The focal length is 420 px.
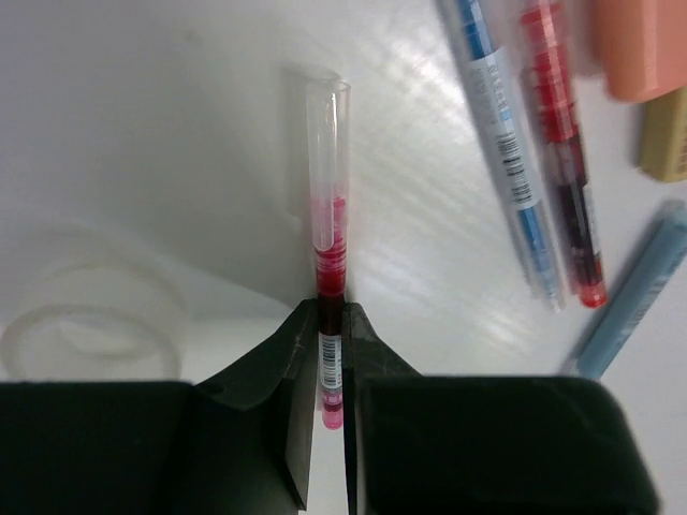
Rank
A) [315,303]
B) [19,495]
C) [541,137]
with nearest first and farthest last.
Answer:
[19,495] → [541,137] → [315,303]

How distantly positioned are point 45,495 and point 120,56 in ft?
0.33

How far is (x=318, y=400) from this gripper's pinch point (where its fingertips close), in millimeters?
48

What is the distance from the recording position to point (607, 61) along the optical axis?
10.0 cm

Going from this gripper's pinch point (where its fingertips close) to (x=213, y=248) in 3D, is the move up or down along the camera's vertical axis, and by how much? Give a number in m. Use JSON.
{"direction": "up", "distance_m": 0.021}

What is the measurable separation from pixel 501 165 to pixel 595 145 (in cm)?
3.0

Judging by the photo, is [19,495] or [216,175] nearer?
[19,495]

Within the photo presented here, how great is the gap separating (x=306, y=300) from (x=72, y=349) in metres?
0.09

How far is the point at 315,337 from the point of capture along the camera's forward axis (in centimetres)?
12.6

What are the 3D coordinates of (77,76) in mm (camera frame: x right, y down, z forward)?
(-65, -45, 100)

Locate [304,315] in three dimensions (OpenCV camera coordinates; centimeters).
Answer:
(-1.3, 1.6, 12.5)

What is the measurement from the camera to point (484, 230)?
139mm

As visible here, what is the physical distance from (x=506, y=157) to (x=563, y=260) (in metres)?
0.05

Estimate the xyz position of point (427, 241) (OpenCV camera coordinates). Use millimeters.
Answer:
(27, -7, 139)

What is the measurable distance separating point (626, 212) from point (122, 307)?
0.573ft

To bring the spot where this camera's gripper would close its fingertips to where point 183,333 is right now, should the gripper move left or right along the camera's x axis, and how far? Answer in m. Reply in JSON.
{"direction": "left", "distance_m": 0.053}

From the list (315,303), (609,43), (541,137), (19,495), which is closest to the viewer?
(19,495)

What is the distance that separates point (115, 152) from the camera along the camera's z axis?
0.11 metres

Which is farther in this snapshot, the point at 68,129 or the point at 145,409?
the point at 68,129

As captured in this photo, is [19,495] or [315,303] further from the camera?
[315,303]

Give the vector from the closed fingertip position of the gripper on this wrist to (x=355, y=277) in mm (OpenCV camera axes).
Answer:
(9, -12, -5)

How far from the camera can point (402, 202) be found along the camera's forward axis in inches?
5.10

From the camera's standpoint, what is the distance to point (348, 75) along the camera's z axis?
10.7cm

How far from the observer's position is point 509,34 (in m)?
0.10

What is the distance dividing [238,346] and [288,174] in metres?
0.07

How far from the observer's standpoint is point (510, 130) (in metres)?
0.12

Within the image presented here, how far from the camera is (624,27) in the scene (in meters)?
0.09
